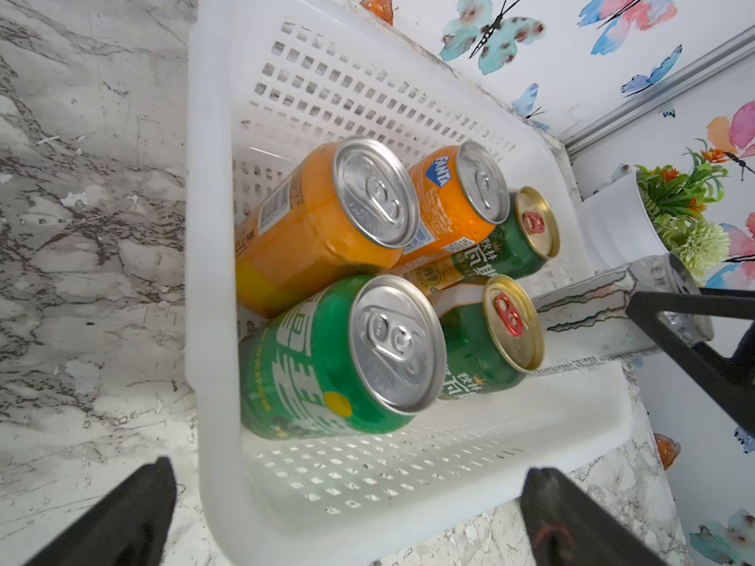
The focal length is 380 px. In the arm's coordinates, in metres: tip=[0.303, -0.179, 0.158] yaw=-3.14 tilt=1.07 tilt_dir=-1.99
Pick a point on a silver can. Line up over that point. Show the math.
Silver can: pixel (619, 300)
Where the gripper would land: (183, 476)
Offset right in the picture: about 0.190 m
Offset up in the picture: about 0.087 m
Picture right, in the arm's axes = (cos(yaw), sin(yaw)) = (cos(-3.14), sin(-3.14)) = (-1.000, -0.002)
Picture up, in the arm's axes = (-sin(yaw), cos(yaw)) = (0.002, -1.000)
Move = offset right * picture right + offset up * picture up = 0.190 * (-1.000, -0.002) + 0.087 * (0.002, -1.000) = (-0.190, -0.087) m
Target = tip + move = (0.303, -0.179) + (-0.190, -0.087) = (0.113, -0.266) m
Length of the move = sqrt((-0.190)^2 + (-0.087)^2) = 0.209 m
Lined up to begin with (within 0.02 m)? 0.209 >= 0.02, so no
